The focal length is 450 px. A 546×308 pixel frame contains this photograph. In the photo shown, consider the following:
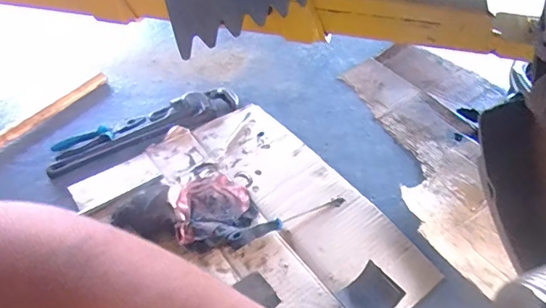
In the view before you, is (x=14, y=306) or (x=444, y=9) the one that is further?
(x=444, y=9)

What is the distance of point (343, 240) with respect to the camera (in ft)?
2.511

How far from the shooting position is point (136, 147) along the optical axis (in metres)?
0.972

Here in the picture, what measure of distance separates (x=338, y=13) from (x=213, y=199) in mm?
417

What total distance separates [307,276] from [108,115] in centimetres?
59.8

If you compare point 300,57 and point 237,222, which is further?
point 300,57

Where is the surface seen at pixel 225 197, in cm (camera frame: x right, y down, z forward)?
(-8.9, 8.3, 83.8)

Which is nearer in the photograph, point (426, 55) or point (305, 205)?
point (305, 205)

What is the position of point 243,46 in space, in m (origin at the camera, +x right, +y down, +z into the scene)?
(-0.078, -0.286, 1.188)

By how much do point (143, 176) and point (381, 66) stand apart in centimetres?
64.5

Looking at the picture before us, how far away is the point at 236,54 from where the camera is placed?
46.26 inches

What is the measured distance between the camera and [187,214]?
796 millimetres

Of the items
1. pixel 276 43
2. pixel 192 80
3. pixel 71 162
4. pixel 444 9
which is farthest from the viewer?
pixel 276 43

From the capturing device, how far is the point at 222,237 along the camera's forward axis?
0.777 metres

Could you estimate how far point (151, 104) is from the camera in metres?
1.034

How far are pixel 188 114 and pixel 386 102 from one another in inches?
18.55

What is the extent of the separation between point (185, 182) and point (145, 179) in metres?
0.087

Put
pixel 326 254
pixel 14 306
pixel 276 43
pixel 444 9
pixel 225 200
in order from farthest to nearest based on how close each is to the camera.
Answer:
pixel 276 43 → pixel 225 200 → pixel 326 254 → pixel 444 9 → pixel 14 306

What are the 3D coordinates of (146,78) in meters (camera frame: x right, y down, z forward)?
(-0.334, -0.200, 1.175)

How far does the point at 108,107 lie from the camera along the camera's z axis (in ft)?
3.446

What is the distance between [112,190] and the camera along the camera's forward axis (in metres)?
0.895

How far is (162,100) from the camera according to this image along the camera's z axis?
1059mm

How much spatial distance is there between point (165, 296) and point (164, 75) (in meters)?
0.988
